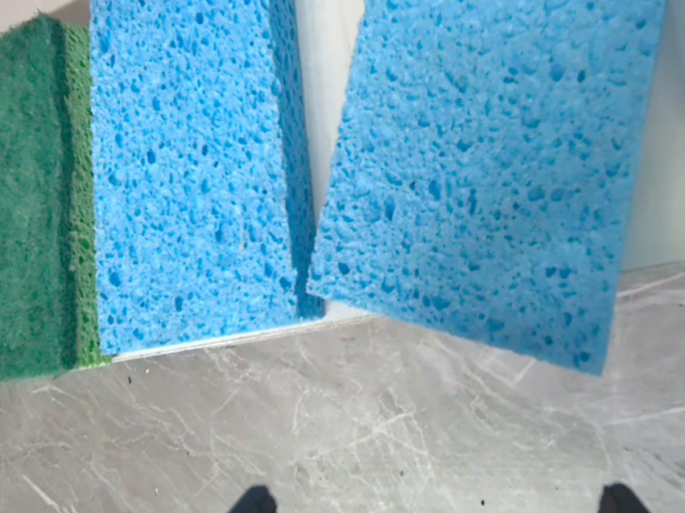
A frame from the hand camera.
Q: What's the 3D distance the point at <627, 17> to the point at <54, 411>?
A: 13 in.
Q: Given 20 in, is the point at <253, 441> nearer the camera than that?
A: Yes.
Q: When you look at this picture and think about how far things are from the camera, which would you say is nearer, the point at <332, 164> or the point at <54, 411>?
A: The point at <332, 164>.
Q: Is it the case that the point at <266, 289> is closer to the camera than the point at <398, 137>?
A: No.
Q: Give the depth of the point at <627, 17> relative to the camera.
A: 4 in.
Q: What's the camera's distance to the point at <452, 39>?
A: 5 in.
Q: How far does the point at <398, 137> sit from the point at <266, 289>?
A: 2 in.
